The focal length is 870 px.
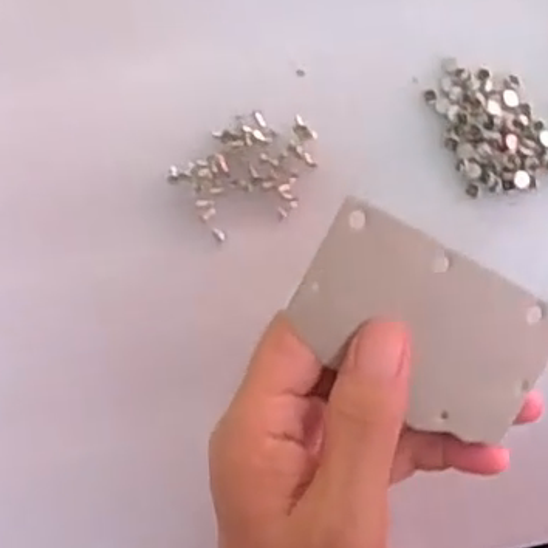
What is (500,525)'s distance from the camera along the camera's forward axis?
1.059 feet

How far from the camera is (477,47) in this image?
0.361 metres

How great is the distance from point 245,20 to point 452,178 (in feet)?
0.368

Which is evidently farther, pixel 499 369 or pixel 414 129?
pixel 414 129

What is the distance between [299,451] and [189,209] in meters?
0.142

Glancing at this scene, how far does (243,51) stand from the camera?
1.246ft

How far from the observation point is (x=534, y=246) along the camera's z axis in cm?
33.9

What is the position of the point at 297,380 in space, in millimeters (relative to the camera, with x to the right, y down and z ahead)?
(8, 32, 264)

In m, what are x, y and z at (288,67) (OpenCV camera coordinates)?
(0.008, -0.086, 0.376)

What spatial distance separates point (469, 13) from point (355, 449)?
0.684ft

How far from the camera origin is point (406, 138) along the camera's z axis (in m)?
0.357

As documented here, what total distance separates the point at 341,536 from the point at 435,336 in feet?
0.232

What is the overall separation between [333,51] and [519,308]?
156mm

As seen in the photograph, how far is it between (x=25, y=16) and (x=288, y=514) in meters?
0.252

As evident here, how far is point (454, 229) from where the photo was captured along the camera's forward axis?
34.5 cm

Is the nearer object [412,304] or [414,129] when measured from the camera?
[412,304]

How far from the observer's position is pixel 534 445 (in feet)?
1.068

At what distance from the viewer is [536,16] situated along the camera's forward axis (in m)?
0.357

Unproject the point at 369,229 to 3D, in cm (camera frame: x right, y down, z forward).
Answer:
(2.9, -1.3, 25.8)

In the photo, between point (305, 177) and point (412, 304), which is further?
point (305, 177)

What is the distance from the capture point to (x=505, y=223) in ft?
1.123
